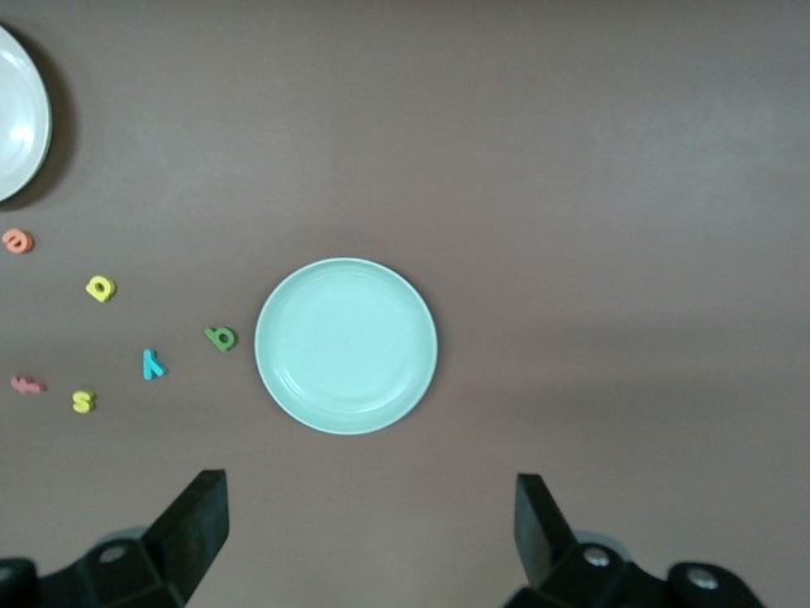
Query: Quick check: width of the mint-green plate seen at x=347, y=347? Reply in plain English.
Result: The breadth of the mint-green plate seen at x=347, y=347 is about 20.0 cm.
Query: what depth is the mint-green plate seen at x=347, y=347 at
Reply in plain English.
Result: The mint-green plate seen at x=347, y=347 sits 55.7 cm from the camera.
